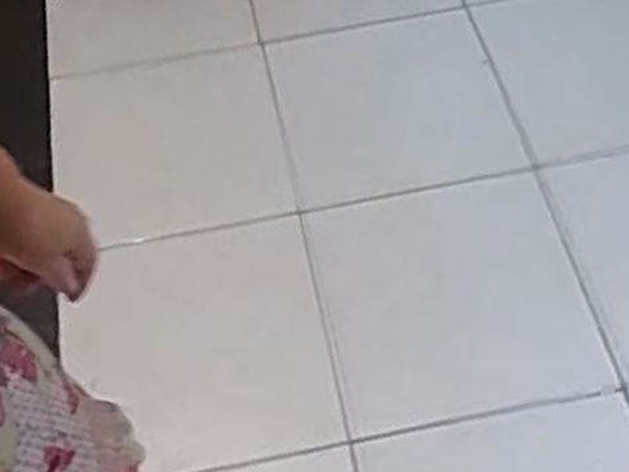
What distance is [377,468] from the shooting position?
1344mm

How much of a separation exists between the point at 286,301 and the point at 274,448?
23.3cm

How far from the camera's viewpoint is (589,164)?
155.3cm

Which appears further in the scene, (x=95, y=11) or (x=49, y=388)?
(x=95, y=11)

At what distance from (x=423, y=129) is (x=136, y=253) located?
1.856ft

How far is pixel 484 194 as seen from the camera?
5.161 ft

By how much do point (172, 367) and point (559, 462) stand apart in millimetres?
546

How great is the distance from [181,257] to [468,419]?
48.7 cm

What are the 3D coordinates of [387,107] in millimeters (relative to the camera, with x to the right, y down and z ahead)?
(132, -233, 1741)

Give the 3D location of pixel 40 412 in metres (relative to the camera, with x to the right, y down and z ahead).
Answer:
(-0.152, 0.098, 0.545)

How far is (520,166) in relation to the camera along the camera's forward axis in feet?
5.281

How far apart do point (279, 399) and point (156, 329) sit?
20.3 cm

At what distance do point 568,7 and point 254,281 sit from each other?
807 mm

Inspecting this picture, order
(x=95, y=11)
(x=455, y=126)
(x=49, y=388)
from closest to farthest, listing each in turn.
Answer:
(x=49, y=388) < (x=455, y=126) < (x=95, y=11)

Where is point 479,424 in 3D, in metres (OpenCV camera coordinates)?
(0.229, 0.262, 1.377)

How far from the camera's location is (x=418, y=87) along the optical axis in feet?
5.716

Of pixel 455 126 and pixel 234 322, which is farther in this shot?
pixel 455 126

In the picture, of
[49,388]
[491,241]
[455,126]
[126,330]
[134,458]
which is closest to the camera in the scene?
[49,388]

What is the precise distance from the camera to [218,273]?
1488mm

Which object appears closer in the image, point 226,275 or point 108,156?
point 226,275

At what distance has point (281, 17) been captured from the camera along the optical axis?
1.805m

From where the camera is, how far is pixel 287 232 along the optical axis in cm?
155.3

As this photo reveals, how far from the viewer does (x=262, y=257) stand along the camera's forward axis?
152.4 centimetres
